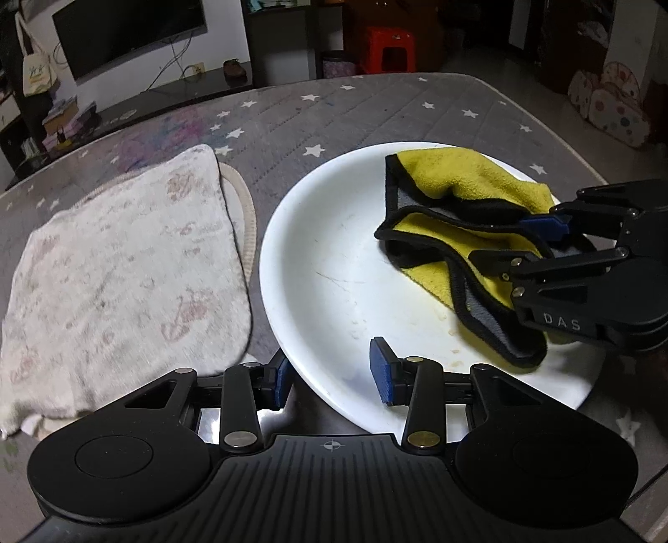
What is the depth value of pixel x=353, y=448 in m?
Answer:
Around 0.060 m.
Quick one: depth of pixel x=414, y=440 in m?
Answer:
Around 0.062 m.
What distance separates pixel x=517, y=76 from the camera in m?
Answer:
Around 2.451 m.
What's the z-distance of pixel x=284, y=247 from the camera in m?
Answer:
Around 0.182 m.
Please tell me the depth of pixel x=274, y=367 as seen from the camera. Report lengths in m.
Answer:
Around 0.115 m.
How far back from the lens is pixel x=249, y=150 in m?
Answer:
Around 0.319 m.
